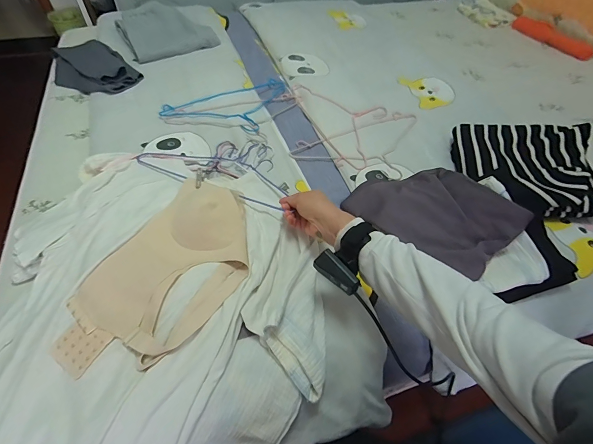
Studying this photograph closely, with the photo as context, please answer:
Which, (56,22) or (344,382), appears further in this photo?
(56,22)

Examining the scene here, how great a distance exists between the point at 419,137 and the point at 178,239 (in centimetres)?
64.6

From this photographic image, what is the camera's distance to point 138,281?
1.746ft

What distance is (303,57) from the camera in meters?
1.045

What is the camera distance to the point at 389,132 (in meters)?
0.836

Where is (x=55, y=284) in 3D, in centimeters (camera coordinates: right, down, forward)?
(-41.1, 10.7, 54.3)

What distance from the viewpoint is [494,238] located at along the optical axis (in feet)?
1.916

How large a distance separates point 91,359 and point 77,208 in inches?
12.21

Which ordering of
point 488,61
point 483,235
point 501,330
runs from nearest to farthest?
point 501,330 → point 483,235 → point 488,61

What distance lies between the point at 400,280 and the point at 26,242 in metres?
0.652

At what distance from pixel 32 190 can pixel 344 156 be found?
721 millimetres

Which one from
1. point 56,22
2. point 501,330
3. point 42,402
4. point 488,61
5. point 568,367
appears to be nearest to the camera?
point 568,367

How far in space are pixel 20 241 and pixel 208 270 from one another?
0.367 meters

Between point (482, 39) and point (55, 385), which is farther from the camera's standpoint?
point (482, 39)

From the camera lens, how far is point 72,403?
1.440ft

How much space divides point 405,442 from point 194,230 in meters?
0.540

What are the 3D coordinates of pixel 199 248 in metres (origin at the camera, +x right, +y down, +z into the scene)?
(-0.170, 0.046, 0.554)

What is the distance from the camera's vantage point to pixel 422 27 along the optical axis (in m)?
1.345

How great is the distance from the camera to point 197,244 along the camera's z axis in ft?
1.830

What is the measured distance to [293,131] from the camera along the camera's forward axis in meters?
0.845

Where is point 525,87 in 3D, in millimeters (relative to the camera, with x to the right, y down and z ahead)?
(757, -445, 1052)

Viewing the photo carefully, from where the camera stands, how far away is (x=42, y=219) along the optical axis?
2.053 feet
